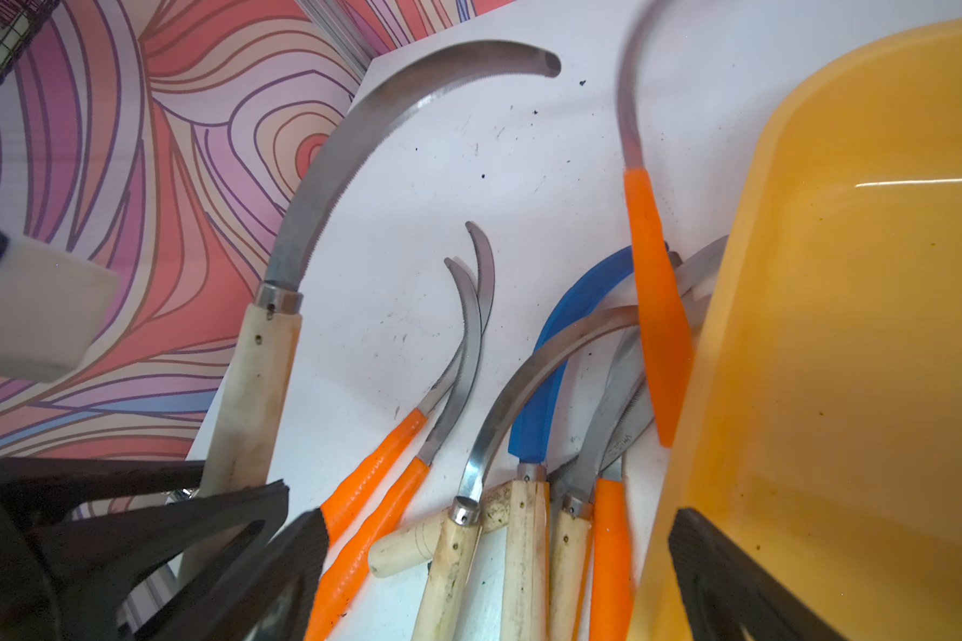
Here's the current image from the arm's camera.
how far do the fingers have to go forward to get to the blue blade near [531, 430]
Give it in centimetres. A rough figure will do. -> 11cm forward.
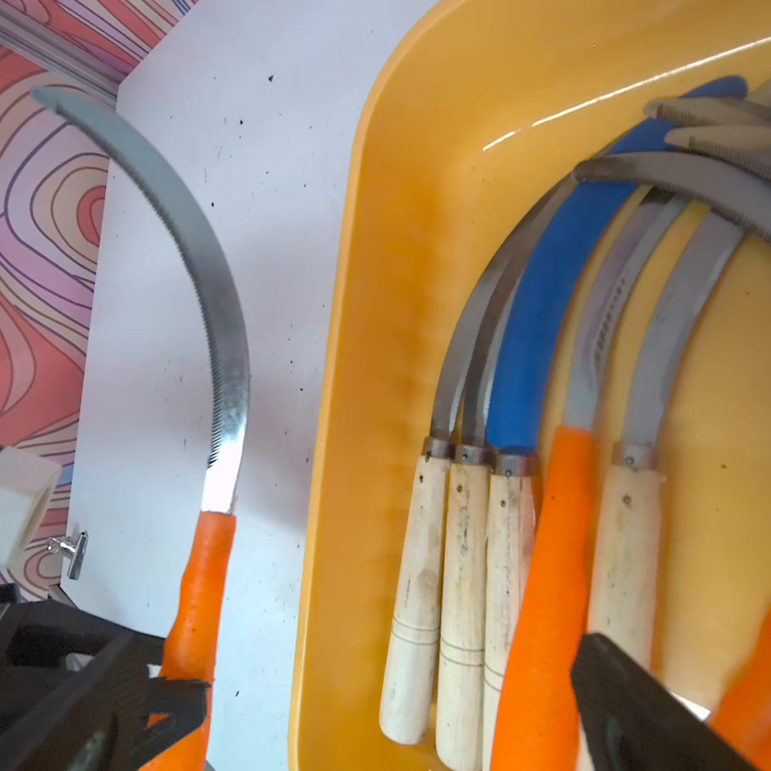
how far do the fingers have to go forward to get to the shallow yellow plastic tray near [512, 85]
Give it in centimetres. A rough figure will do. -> 19cm forward.
